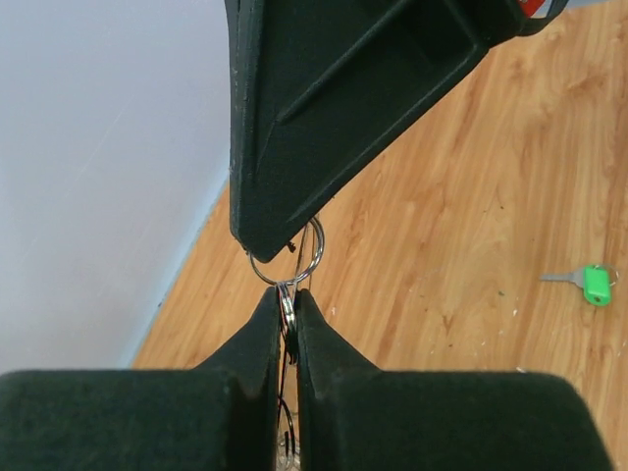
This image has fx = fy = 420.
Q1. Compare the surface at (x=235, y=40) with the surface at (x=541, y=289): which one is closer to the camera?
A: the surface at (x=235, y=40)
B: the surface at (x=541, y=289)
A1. A

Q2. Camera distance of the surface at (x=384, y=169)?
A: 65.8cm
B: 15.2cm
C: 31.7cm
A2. A

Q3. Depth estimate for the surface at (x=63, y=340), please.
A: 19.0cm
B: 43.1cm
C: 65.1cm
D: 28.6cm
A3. C

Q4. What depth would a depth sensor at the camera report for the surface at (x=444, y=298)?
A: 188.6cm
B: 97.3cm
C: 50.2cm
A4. C

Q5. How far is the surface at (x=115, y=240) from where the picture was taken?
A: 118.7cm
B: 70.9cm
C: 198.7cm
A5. B

